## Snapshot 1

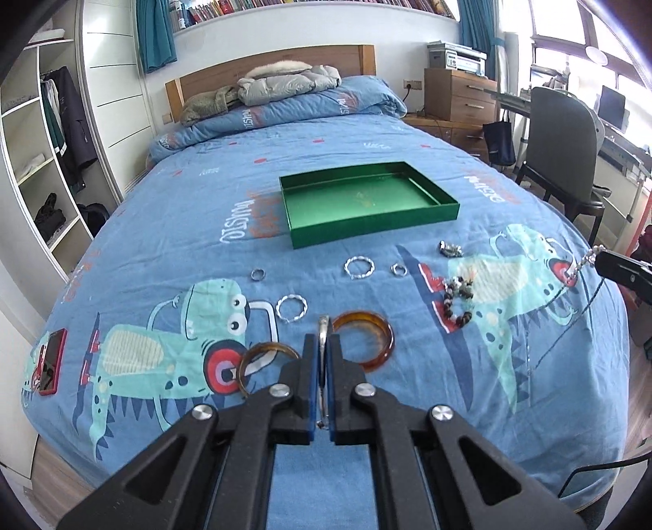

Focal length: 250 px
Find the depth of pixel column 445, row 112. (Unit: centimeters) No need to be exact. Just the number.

144

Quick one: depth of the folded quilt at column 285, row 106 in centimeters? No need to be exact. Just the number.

115

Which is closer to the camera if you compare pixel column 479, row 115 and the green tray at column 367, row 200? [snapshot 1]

green tray at column 367, row 200

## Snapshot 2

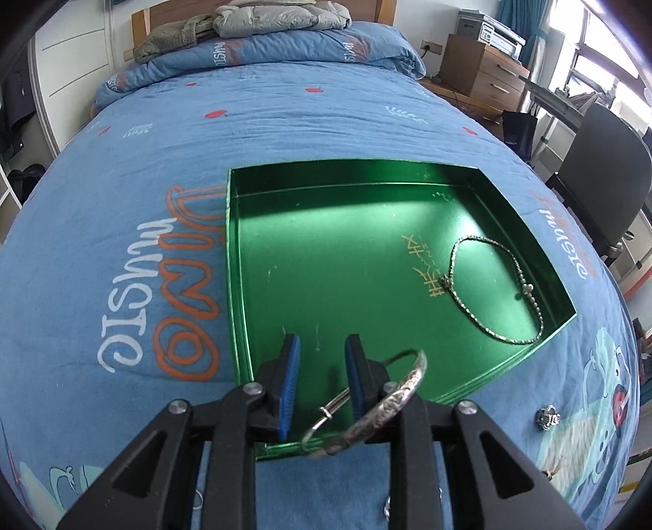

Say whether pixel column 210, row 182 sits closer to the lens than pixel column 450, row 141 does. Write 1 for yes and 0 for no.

1

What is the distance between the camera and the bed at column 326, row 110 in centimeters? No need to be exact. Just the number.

39

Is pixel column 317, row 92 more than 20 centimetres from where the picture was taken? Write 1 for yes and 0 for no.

1

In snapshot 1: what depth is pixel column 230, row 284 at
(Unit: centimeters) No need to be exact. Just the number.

34

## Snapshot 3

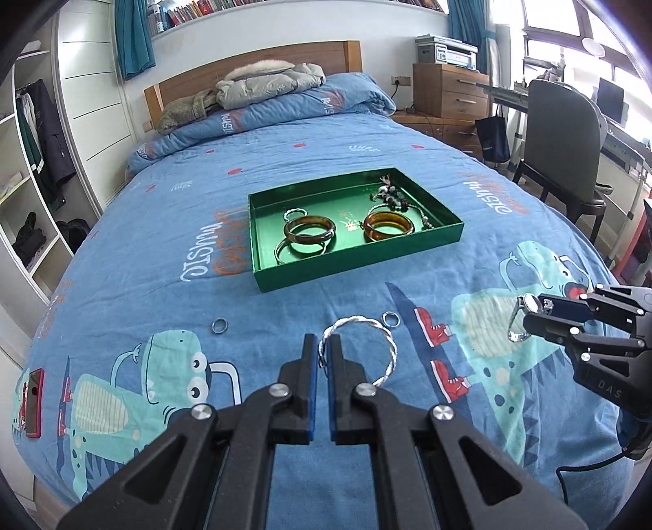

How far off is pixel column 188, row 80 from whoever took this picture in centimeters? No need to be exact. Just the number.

114

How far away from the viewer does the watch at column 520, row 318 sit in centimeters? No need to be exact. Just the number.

23

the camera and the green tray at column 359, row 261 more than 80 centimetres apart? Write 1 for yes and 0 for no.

0

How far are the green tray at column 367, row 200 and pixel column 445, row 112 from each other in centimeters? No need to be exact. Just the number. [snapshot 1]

168

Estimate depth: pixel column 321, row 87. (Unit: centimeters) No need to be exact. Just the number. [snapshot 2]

50

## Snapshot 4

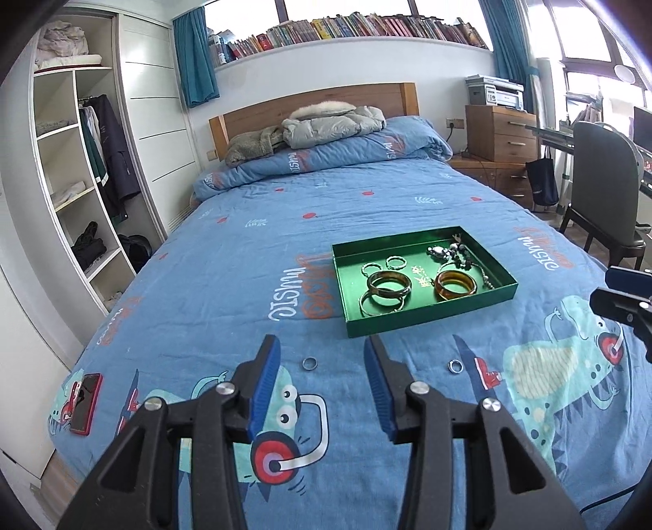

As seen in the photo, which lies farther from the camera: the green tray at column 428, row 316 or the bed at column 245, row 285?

bed

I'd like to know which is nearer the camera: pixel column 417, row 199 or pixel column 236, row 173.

pixel column 417, row 199

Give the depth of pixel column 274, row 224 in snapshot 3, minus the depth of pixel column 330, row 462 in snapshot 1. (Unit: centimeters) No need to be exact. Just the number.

22

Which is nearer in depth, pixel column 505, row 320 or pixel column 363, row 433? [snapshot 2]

pixel column 363, row 433

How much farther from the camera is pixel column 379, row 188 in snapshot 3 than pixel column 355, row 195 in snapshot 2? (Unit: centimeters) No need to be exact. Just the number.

21

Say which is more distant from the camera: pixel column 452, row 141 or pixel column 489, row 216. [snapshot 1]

pixel column 452, row 141

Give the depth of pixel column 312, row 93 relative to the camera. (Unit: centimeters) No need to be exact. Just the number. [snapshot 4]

145

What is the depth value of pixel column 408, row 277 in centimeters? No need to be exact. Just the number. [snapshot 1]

32

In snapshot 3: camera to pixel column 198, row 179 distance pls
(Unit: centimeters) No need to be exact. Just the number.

66

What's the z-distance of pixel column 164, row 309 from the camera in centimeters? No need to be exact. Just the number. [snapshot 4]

50

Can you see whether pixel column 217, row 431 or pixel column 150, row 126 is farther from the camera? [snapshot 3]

pixel column 150, row 126

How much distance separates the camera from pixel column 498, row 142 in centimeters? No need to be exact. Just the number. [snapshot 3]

124

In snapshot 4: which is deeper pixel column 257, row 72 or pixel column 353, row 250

pixel column 257, row 72

